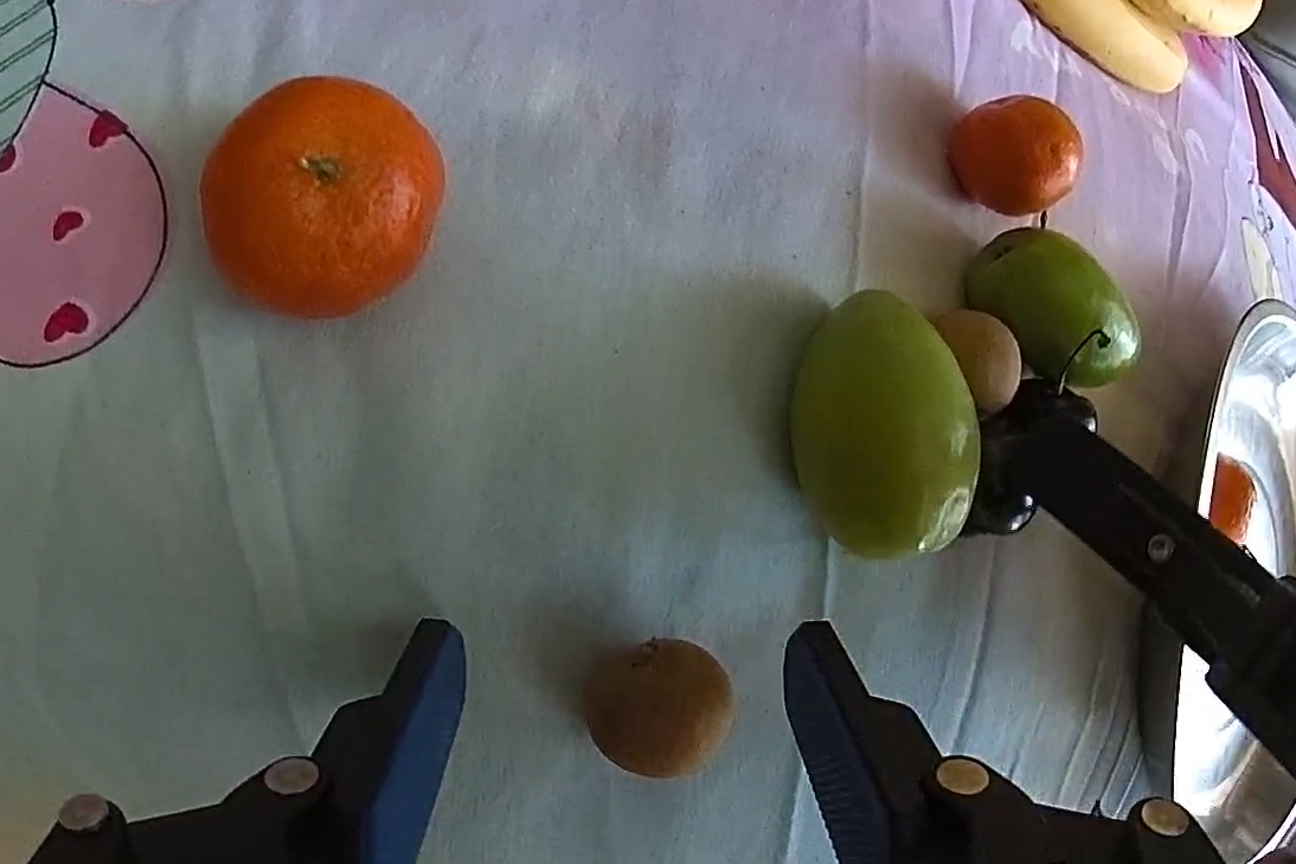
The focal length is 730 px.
[INFO] breadth of the small brown fruit: 26 millimetres.
[INFO] more distant: the printed bedsheet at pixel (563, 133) or the small brown fruit: The printed bedsheet.
